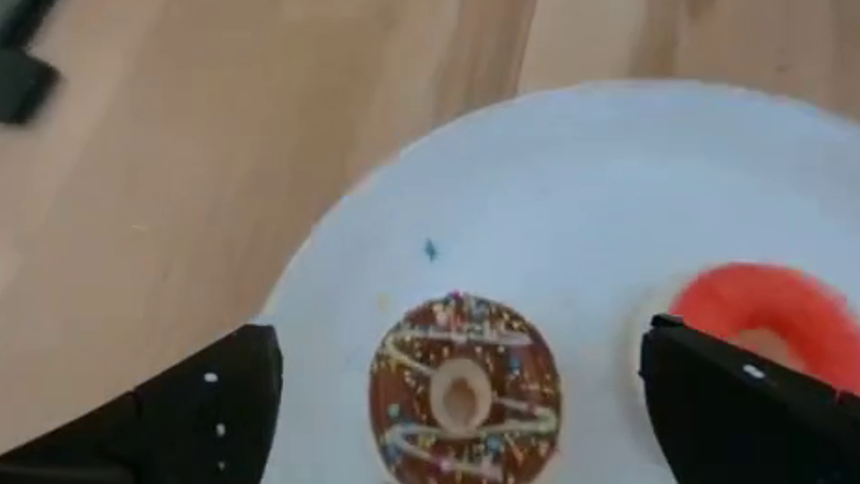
**Question:** Before grasping, the arm should get the white plate @ (592, 188) into the image centre. Should the camera yaw left or right?
**Answer:** right

**Question:** If the red mini donut @ (745, 296) were nudged slightly to the left in the image, would the gap between it and the brown mini donut @ (464, 397) in the photo shrink?
**Answer:** yes

**Question:** For a person facing the camera, which one is on their right, the brown mini donut @ (464, 397) or the red mini donut @ (745, 296)?
**Answer:** the brown mini donut

**Question:** Taking image rows numbered from the bottom, is the row of the brown mini donut @ (464, 397) minus the row of the red mini donut @ (745, 296) positive or negative?
**Answer:** negative

